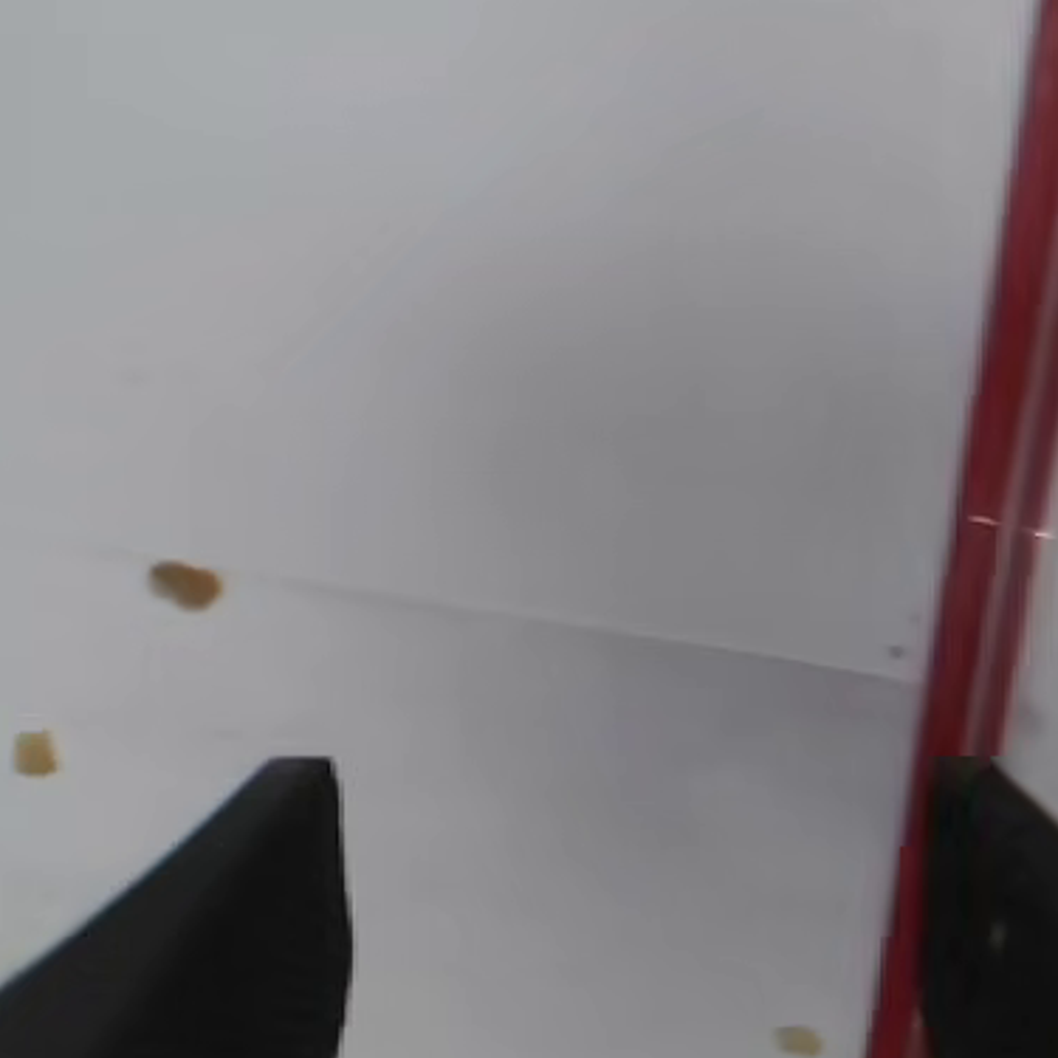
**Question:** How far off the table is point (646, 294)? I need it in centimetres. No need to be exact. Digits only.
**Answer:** 0

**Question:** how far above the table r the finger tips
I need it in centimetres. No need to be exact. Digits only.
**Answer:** 6

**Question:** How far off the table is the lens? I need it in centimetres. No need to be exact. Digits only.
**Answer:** 16

